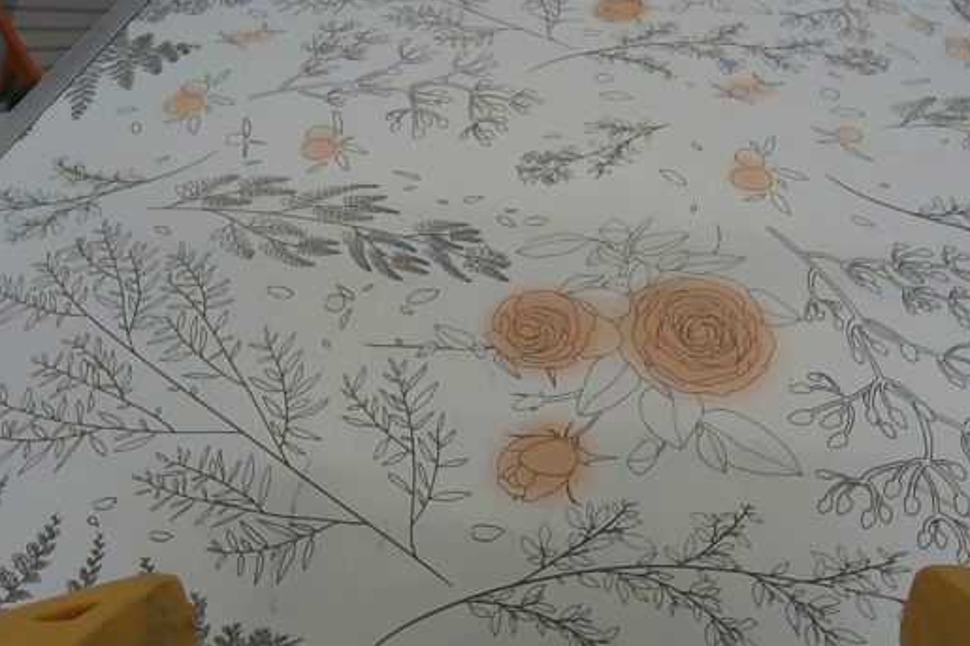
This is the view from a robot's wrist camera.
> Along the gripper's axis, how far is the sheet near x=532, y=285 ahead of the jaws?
Still 4.9 in.
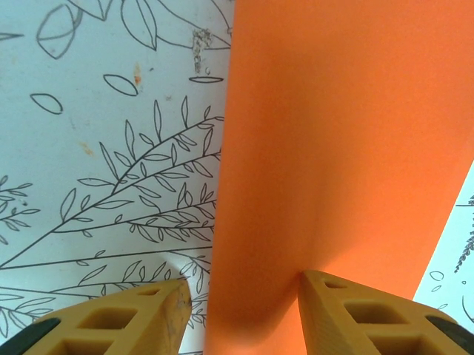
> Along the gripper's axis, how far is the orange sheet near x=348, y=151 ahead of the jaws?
Still 0.2 in.
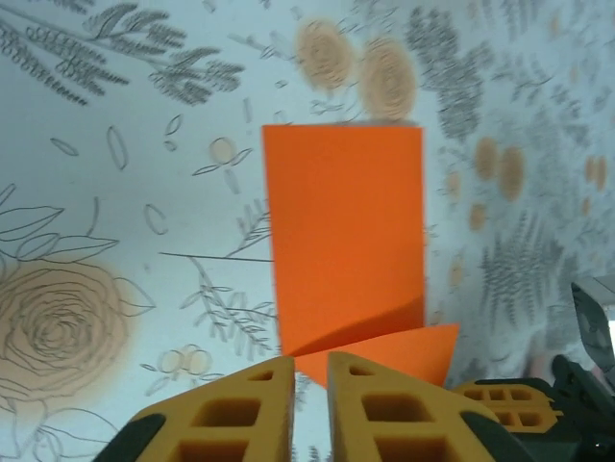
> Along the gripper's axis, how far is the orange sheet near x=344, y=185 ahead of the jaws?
Still 3.8 in.
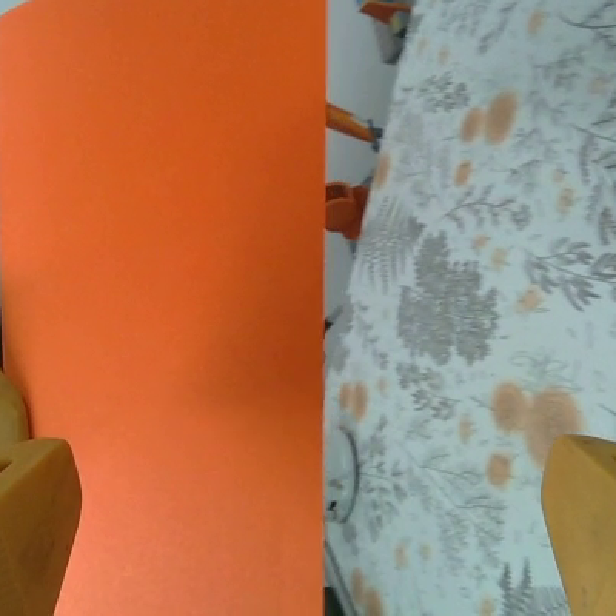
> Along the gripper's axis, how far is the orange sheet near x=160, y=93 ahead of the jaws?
Still 1.8 in.
